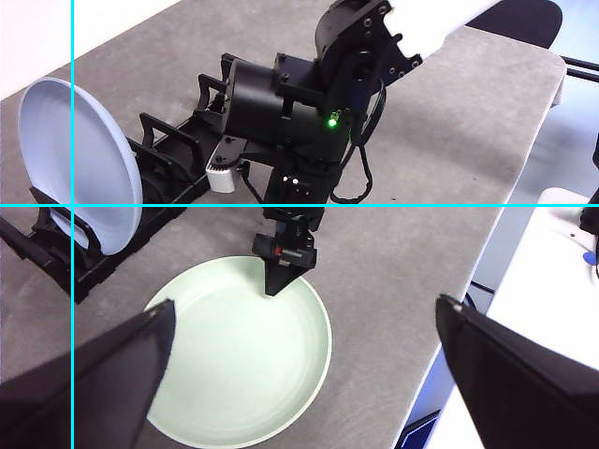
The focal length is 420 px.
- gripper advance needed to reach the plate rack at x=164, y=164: 404 millimeters
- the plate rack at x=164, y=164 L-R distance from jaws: left: 173 millimeters
